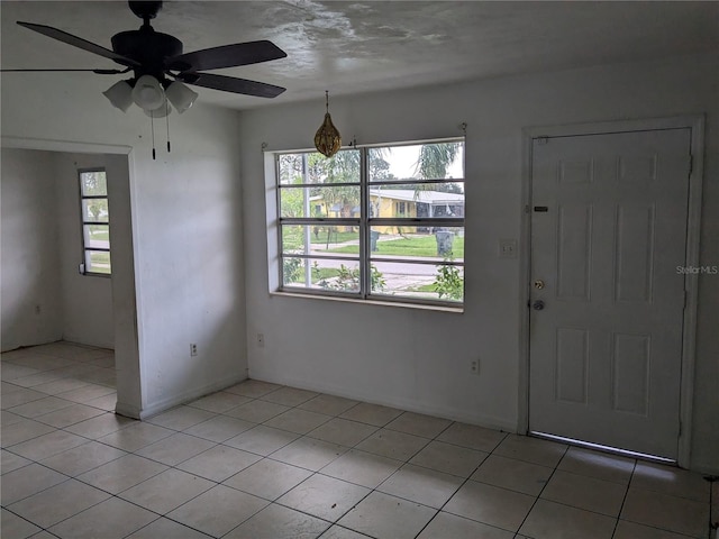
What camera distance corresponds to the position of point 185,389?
14.8 feet

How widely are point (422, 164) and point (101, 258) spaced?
155 inches

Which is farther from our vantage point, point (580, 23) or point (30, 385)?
point (30, 385)

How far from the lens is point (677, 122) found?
10.4 feet

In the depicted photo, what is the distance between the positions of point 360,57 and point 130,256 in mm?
2211

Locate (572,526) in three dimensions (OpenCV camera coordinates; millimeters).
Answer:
(1045, 1261, 2717)

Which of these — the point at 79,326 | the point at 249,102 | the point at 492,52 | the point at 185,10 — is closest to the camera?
the point at 185,10

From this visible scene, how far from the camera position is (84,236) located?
620cm

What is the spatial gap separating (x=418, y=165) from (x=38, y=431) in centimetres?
334

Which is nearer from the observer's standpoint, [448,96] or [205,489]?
[205,489]

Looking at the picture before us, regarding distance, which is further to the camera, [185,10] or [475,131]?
[475,131]

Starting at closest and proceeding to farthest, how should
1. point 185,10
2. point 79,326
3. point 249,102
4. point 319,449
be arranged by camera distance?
point 185,10 → point 319,449 → point 249,102 → point 79,326

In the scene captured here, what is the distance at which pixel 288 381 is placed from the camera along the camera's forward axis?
15.9 feet

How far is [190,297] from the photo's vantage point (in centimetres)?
451

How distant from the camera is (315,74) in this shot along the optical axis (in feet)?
11.5

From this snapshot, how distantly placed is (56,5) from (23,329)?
499cm

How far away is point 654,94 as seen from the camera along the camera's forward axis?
321 centimetres

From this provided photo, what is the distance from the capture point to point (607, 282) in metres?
3.45

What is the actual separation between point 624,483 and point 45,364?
5.29m

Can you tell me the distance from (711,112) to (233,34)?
8.60ft

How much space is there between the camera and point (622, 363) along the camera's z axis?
3.45 meters

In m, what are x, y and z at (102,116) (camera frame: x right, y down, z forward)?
(-1.76, -1.05, 3.80)

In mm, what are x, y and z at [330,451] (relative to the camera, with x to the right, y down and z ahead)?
(-184, 1174, 3559)
